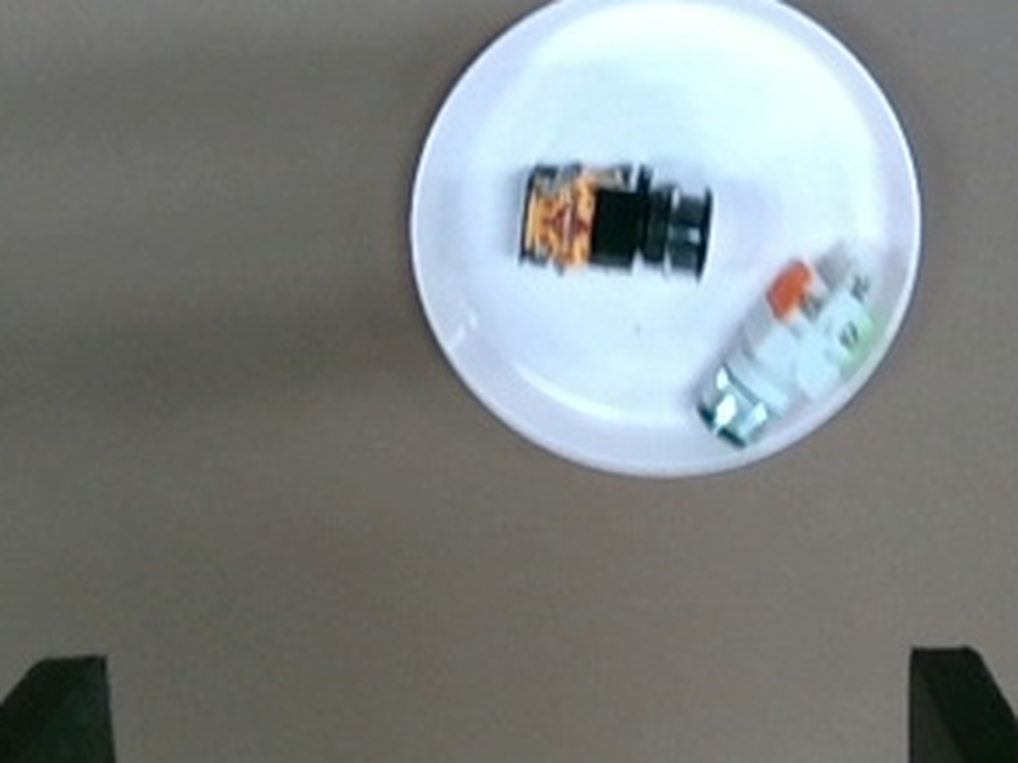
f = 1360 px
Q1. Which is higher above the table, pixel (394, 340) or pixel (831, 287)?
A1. Pixel (831, 287).

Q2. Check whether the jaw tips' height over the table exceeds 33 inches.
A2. No.

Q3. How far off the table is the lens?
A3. 19.5 inches.

